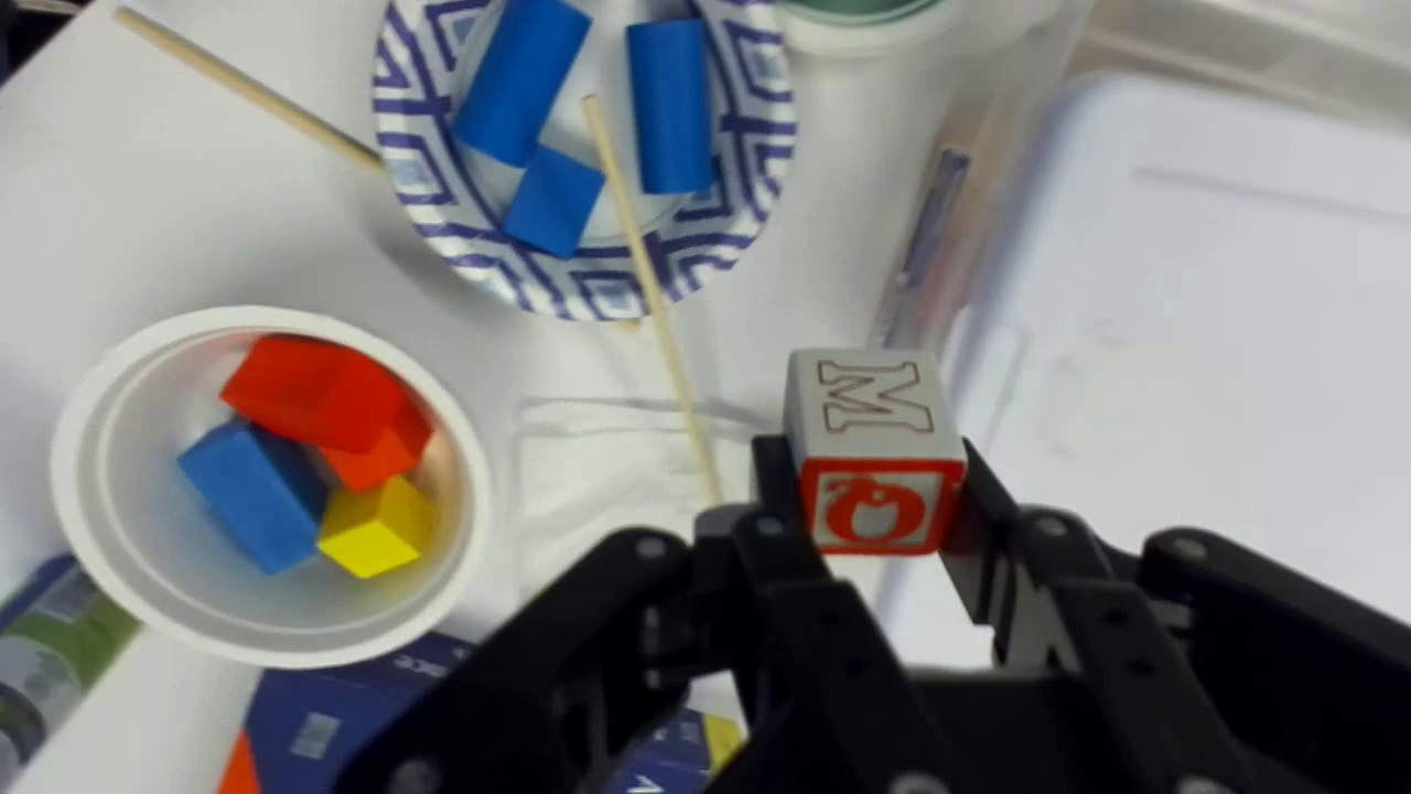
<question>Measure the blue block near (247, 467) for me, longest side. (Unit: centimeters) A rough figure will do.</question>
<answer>I'd guess 6 cm.</answer>
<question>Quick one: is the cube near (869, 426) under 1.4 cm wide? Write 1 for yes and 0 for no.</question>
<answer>0</answer>
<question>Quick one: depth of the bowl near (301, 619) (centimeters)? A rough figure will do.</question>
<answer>Estimated at 34 cm.</answer>
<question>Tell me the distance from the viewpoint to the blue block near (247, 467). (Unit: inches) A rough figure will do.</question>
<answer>Its depth is about 13 in.</answer>
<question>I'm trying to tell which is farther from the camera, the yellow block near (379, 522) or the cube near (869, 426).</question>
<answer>I think the yellow block.</answer>
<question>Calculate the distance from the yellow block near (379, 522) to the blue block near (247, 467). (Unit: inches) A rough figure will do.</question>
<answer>2 in</answer>
